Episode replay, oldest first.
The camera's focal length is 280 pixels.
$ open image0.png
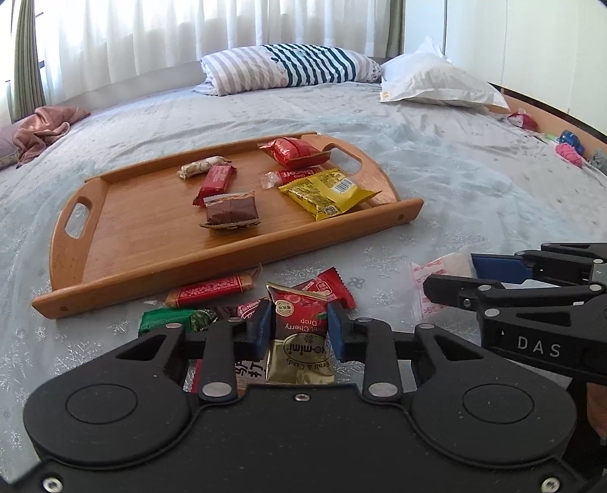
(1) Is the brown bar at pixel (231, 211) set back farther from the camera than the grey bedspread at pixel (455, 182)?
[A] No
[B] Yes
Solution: [A]
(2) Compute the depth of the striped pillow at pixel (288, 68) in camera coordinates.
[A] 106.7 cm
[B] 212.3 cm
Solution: [A]
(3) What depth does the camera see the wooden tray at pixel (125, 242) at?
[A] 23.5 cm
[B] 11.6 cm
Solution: [A]
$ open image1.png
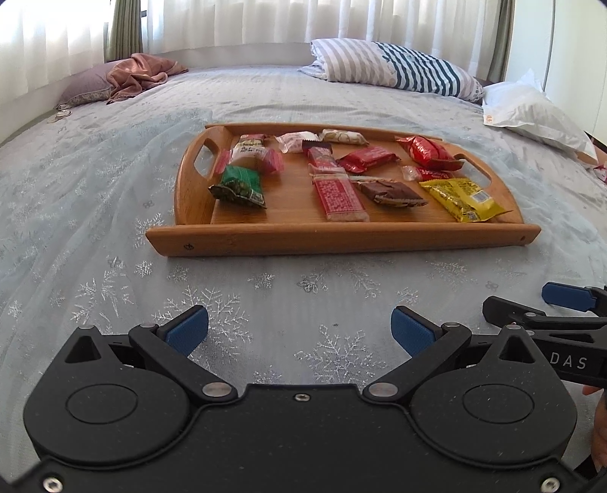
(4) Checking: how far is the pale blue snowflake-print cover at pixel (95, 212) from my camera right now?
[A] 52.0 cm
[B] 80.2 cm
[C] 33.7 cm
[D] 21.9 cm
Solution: [D]
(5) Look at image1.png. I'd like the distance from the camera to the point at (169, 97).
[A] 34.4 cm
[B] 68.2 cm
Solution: [B]
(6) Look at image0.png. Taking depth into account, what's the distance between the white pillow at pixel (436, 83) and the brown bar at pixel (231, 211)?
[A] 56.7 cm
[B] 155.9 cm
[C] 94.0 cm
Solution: [C]
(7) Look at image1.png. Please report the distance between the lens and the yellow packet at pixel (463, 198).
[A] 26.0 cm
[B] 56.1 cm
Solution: [A]
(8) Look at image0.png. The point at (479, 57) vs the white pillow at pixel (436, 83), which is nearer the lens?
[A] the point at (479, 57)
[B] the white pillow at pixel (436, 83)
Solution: [B]
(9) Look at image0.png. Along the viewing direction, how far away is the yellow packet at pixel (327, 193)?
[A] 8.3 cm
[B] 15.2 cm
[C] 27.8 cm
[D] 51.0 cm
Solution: [C]
